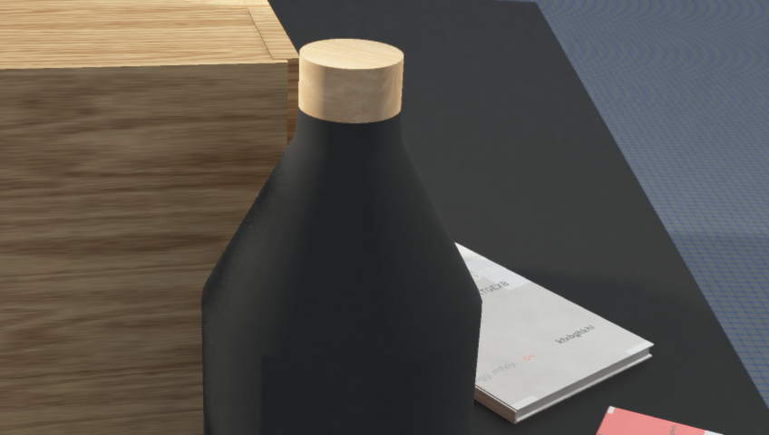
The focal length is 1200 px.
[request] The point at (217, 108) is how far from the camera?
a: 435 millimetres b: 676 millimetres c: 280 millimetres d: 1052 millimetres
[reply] a
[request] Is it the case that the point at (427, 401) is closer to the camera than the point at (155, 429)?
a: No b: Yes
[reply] b
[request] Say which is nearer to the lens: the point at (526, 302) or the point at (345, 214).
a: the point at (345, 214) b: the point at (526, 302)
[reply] a
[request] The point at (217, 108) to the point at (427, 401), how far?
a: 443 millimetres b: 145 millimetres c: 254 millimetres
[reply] b
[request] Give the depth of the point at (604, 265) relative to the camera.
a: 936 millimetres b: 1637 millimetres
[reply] a
